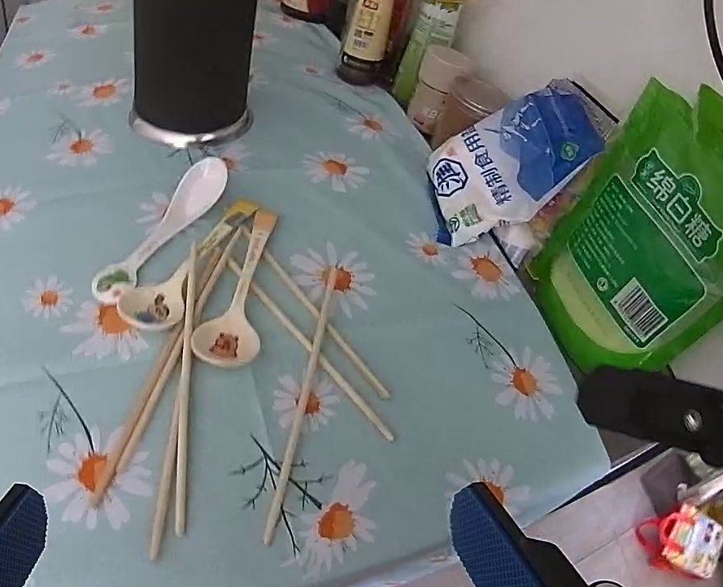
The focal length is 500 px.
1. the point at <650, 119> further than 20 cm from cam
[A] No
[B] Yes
B
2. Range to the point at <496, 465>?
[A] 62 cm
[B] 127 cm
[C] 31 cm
C
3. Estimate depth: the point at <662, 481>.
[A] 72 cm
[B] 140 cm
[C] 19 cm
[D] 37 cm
B
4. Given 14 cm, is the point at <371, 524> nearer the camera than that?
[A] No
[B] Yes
A
